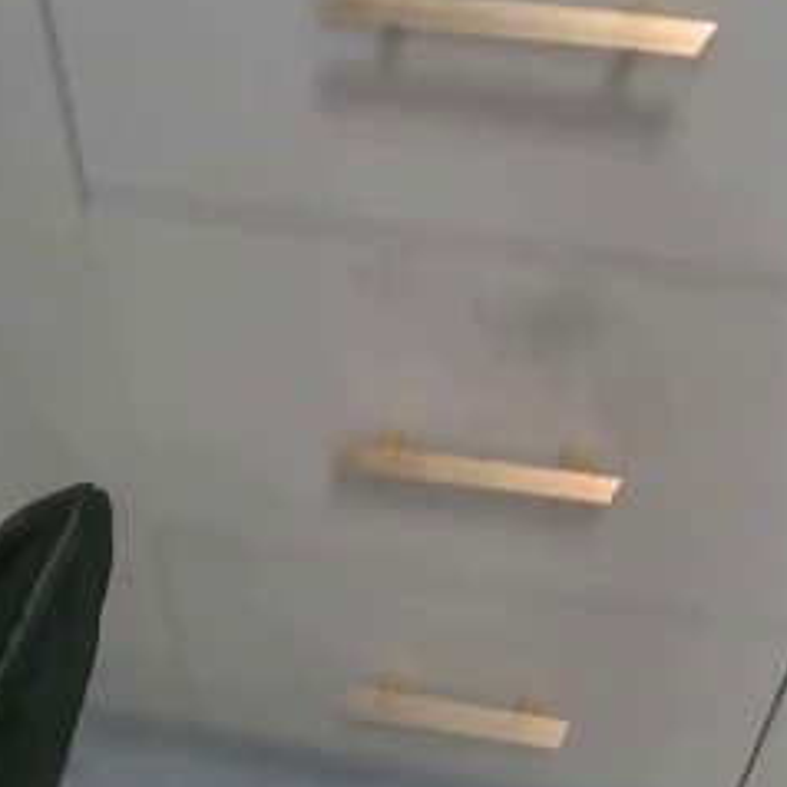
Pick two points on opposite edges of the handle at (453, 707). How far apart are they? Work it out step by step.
Real span ≈ 15.1 cm
Edge pixels: (351, 691), (566, 726)
Span in pixels = √((566 - 351)² + (726 - 691)²) = 218 px
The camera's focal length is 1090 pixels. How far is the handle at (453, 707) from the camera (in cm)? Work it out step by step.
Depth = focal length × real span / span in pixels = 1090 × 15.1 / 218 = 75.5 cm
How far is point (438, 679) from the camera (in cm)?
73.5
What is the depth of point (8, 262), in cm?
53.0
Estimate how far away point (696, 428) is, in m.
0.544
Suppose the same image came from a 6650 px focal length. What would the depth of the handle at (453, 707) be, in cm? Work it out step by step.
Depth = focal length × real span / span in pixels = 6650 × 15.1 / 218 = 460.6 cm
